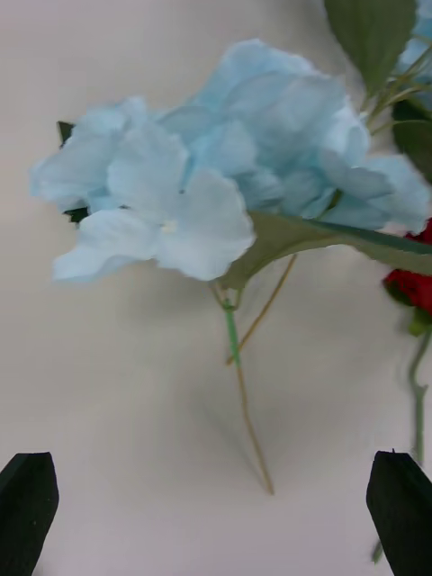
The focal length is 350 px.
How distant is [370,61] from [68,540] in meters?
0.367

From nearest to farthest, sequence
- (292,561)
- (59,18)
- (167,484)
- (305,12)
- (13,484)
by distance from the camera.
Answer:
(13,484) → (59,18) → (305,12) → (167,484) → (292,561)

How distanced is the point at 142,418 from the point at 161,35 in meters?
0.241

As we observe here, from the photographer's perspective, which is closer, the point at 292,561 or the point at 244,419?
the point at 244,419

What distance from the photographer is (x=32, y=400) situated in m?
0.221

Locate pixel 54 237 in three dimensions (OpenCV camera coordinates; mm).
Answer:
(-95, -30, 209)

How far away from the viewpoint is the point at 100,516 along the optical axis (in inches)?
9.65

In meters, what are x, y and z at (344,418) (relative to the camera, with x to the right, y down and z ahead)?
(0.105, 0.105, 0.282)

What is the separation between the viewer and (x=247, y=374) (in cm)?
25.5

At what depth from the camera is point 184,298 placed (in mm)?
234

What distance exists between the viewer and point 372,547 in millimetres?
314

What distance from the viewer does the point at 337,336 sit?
0.879 ft

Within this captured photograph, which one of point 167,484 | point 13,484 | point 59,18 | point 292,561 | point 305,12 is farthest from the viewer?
point 292,561

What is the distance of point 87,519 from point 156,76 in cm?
29.5

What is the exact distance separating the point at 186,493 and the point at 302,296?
0.553ft

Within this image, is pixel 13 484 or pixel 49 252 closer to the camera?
pixel 13 484

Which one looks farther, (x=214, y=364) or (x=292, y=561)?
(x=292, y=561)

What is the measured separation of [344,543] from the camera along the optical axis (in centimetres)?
30.5

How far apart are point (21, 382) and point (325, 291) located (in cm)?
21.3

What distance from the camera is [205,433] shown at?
10.01 inches

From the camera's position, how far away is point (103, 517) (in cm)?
24.6

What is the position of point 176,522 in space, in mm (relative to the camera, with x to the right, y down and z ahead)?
(-28, 175, 261)

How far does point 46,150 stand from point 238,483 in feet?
0.868
